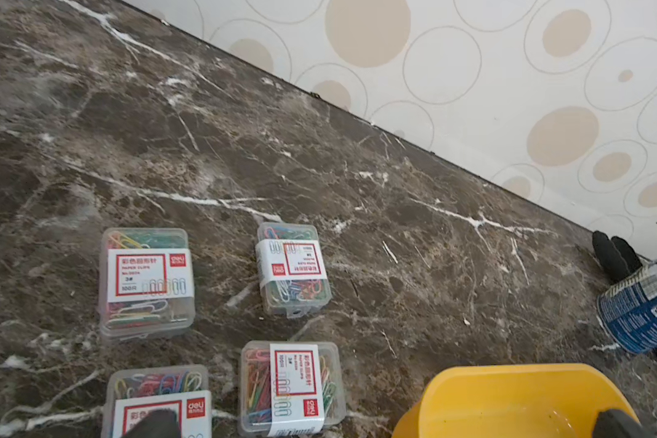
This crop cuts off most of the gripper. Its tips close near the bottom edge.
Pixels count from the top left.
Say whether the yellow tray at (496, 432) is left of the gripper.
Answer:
no
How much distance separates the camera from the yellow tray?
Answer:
approx. 360 mm
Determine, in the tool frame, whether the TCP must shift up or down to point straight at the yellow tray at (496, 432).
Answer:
down
